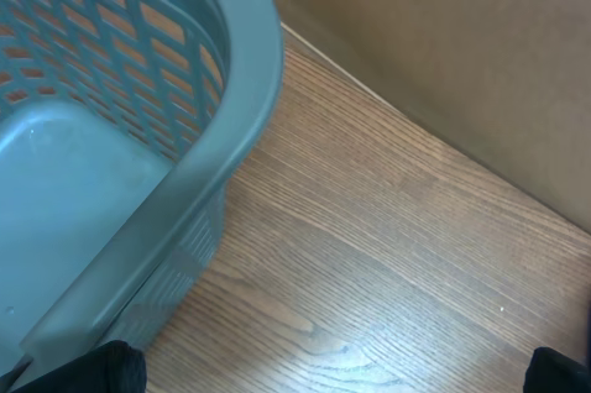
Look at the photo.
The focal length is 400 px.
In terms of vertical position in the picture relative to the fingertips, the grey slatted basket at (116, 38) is further up.
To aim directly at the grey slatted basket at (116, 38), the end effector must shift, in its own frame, up.
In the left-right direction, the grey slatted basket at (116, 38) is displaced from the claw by 134 mm to the left.
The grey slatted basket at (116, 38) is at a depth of 248 mm.
